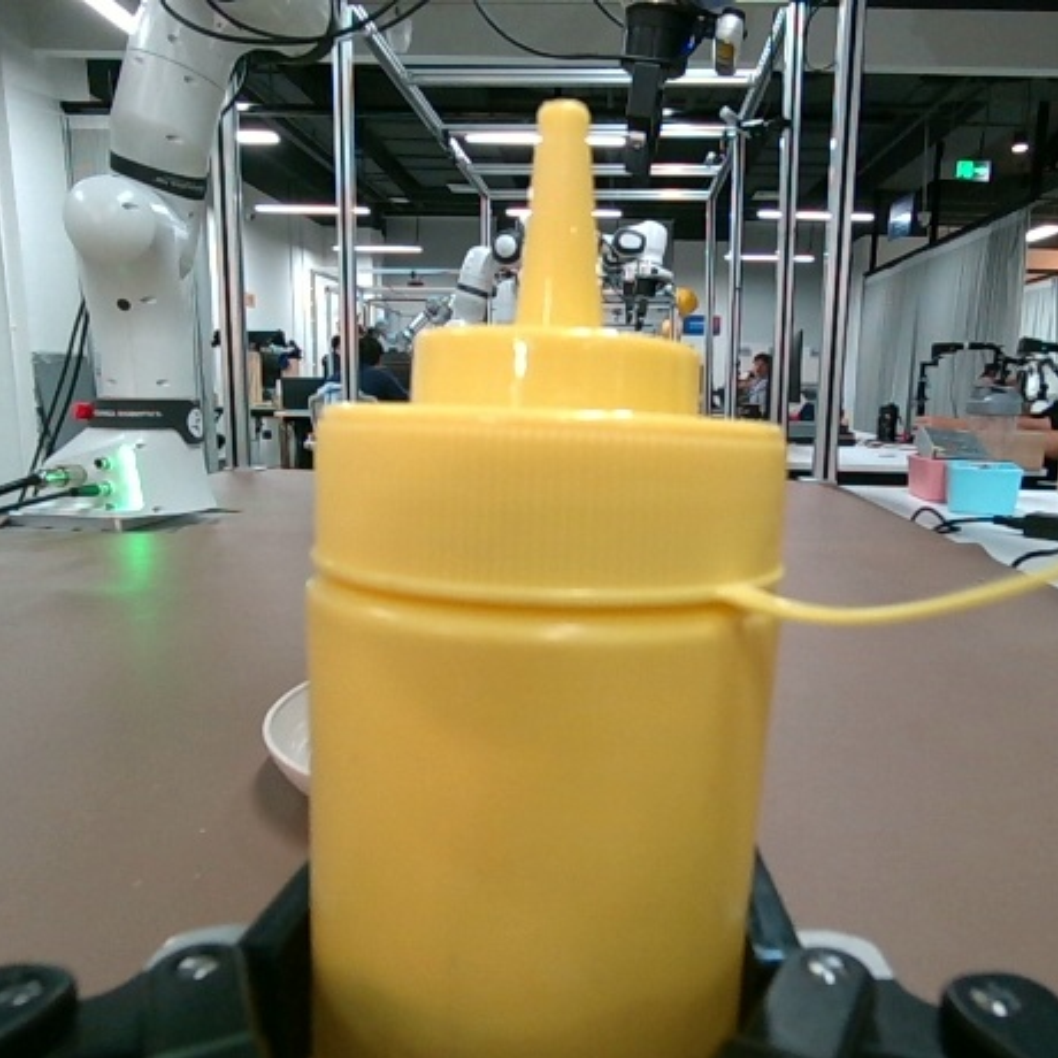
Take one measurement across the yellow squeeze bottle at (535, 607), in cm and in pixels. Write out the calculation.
Actual size ≈ 5.2 cm
Edges: (308, 595), (772, 620)
Size in pixels = sqrt((772 - 308)^2 + (620 - 595)^2) = 465 px
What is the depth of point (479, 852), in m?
0.093
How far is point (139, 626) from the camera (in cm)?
61.9
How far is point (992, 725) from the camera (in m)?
0.463
